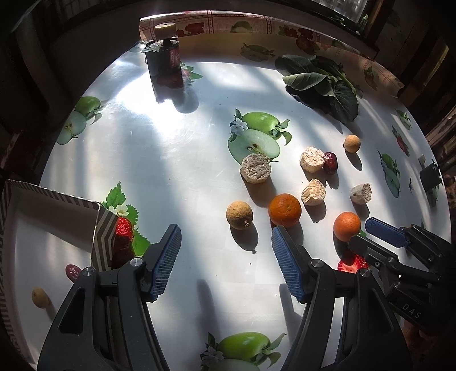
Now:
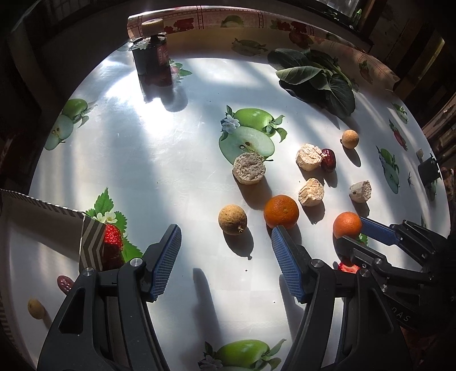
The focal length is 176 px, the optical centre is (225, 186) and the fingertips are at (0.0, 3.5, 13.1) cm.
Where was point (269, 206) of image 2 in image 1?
[273, 204]
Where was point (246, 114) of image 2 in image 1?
[254, 117]
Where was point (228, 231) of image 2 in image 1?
[235, 226]
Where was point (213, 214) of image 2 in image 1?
[222, 210]
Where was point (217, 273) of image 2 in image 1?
[223, 266]
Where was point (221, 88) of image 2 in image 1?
[231, 92]
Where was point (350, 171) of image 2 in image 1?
[351, 175]
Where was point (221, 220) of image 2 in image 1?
[229, 215]
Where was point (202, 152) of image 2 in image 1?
[212, 152]
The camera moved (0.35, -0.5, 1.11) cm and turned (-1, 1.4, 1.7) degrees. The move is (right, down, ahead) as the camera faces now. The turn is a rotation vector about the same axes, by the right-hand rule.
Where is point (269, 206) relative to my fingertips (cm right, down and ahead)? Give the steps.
Same point in image 1: (273, 204)
Lens distortion: small
Without the rotation = (273, 204) rotated by (1, -1.4, -1.7) degrees = (269, 199)
Parallax in y = 199 - 206 = -7 px, too small to triangulate
Depth ~ 14.4 cm
Right of the camera = (x - centre x) * depth / focal length = (269 - 225) * 14.4 / 176 = 3.6 cm
Down from the camera = (y - centre y) * depth / focal length = (206 - 186) * 14.4 / 176 = 1.6 cm
From the fingertips = (right, down, depth) - fingertips = (3.6, 1.6, 14.4) - (0.0, 3.5, 13.1) = (3.6, -1.9, 1.3) cm
If I closed now, would that point be between the fingertips? no
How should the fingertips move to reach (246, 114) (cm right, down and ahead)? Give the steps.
Same point in image 1: (254, 117)
Lens distortion: small
Without the rotation = (254, 117) rotated by (1, -1.4, -1.7) degrees = (248, 113)
Parallax in x = 248 - 246 = 2 px, too small to triangulate
Depth ~ 20.3 cm
Right of the camera ~ 2.6 cm
Down from the camera ~ -9.0 cm
From the fingertips = (right, down, depth) - fingertips = (2.6, -9.0, 20.3) - (0.0, 3.5, 13.1) = (2.6, -12.5, 7.2) cm
If I closed now, would that point be between the fingertips? no
